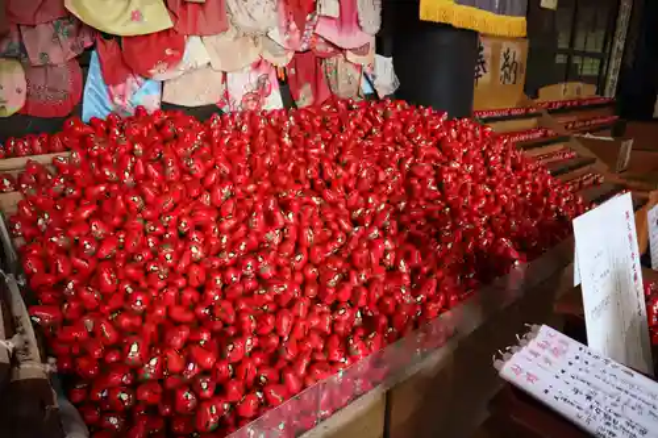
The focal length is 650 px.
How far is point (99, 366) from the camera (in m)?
1.168
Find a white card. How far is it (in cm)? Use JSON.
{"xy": [613, 283], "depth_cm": 114.3}
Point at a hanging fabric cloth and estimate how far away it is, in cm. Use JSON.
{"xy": [111, 101], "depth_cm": 185.5}
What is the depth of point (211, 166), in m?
1.472
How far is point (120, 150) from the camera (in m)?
1.461
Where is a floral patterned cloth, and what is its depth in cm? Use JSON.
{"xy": [124, 80], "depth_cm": 185.7}
